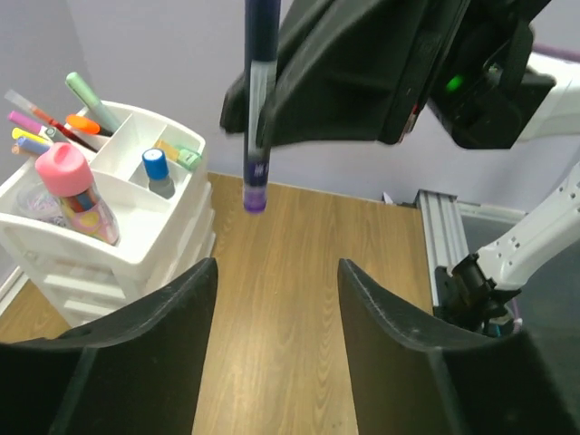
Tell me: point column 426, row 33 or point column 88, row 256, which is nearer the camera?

point column 426, row 33

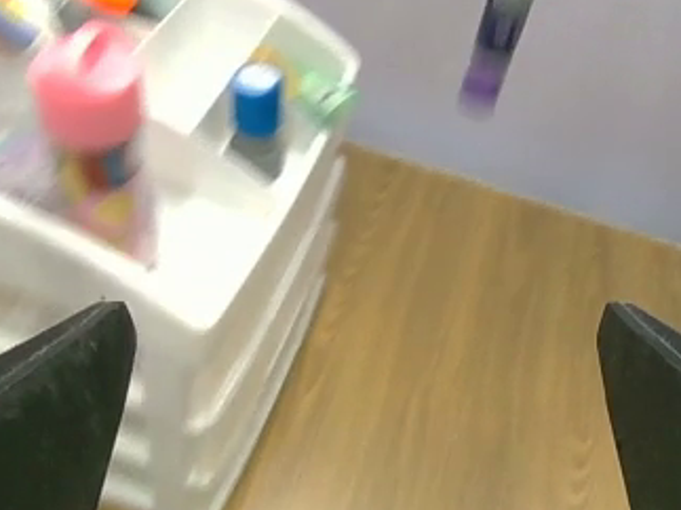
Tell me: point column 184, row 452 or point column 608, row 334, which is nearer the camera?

point column 608, row 334

